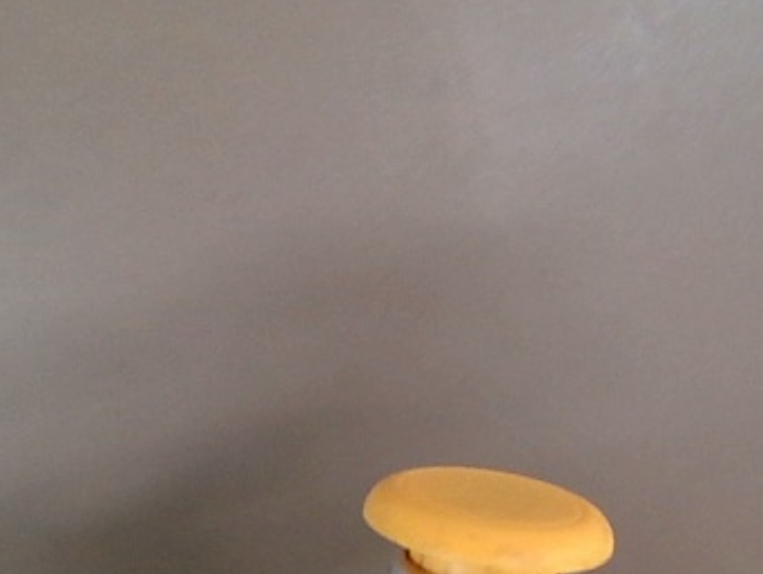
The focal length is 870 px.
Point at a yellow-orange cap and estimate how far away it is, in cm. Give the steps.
Pixel: (485, 530)
Edges: (364, 505), (609, 554)
Span in pixels = sqrt((609 - 364)^2 + (554 - 505)^2) = 250 px
Real span: about 4.0 cm
Distance from the camera = focal length * real span / span in pixels = 870 * 4.0 / 250 = 13.9 cm
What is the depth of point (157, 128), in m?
0.365
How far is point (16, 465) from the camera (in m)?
0.404
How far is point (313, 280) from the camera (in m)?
0.386
